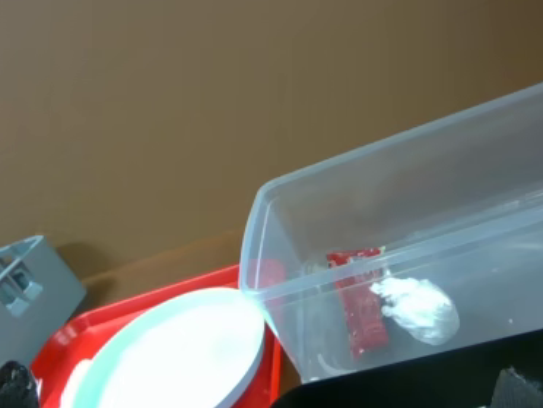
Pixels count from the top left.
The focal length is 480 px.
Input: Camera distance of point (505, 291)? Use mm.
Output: 276
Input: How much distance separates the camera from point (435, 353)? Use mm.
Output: 272
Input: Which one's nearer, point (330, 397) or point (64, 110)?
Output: point (330, 397)
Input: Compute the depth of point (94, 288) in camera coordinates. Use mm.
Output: 665
